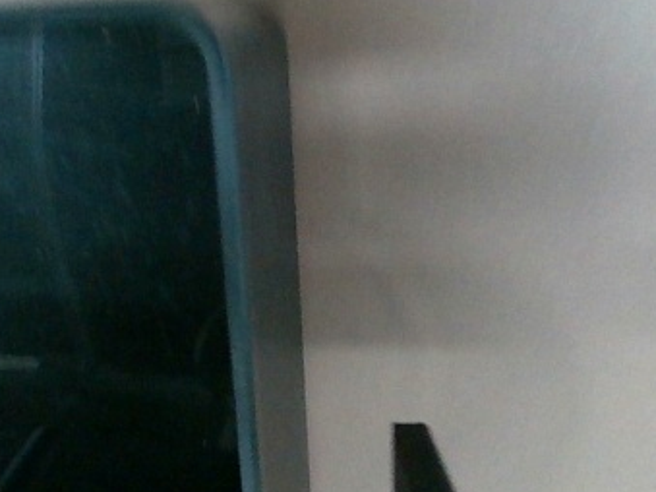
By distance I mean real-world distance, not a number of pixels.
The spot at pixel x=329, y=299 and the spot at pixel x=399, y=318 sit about 24 mm from each other.
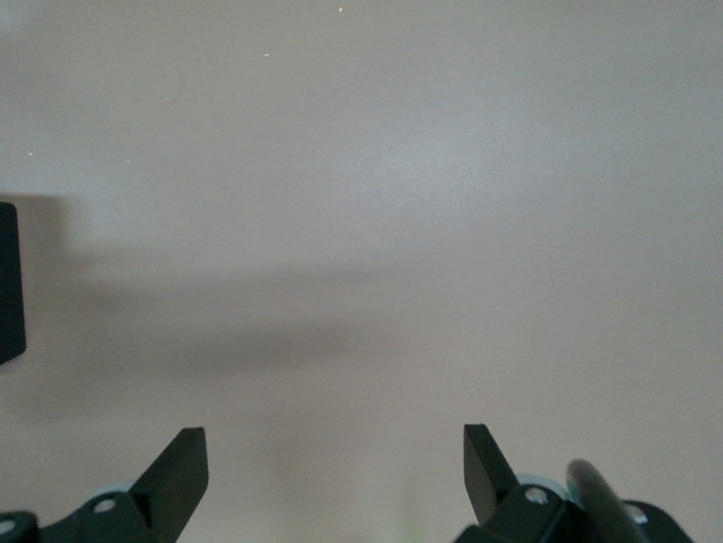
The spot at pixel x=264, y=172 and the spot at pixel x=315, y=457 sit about 430 mm from each other.
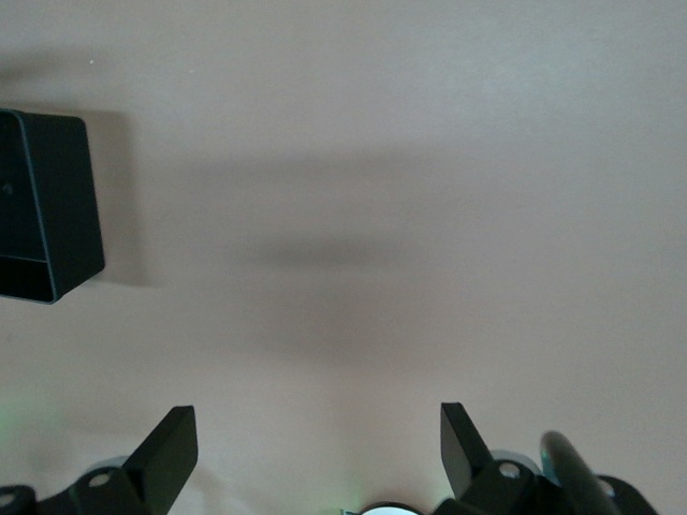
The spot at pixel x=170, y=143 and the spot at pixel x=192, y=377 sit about 371 mm from each other.
